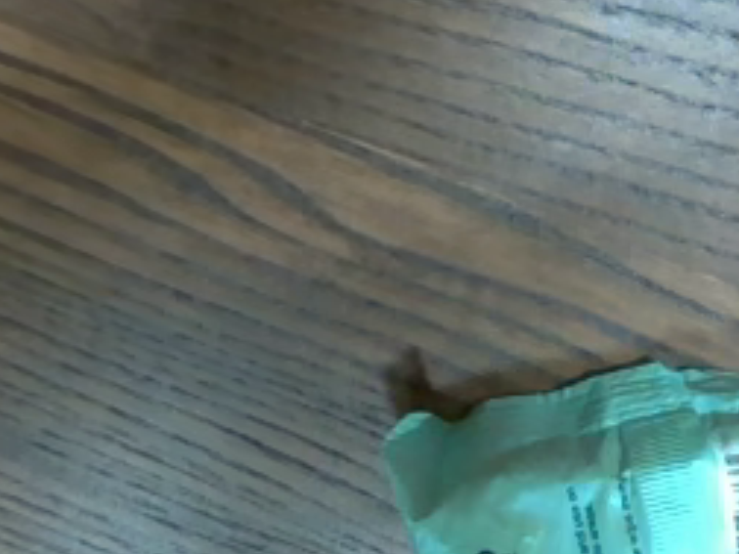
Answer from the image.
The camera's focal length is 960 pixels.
The camera is separated from point <505, 68> by 15.1 cm.
The camera is separated from point <183, 423> by 17.3 cm.
The camera is separated from point <115, 68> by 15.4 cm.
The camera is separated from point <652, 537> by 14.9 cm.
The camera is separated from point <277, 417> by 17.1 cm.
The camera is separated from point <579, 224> by 15.8 cm.
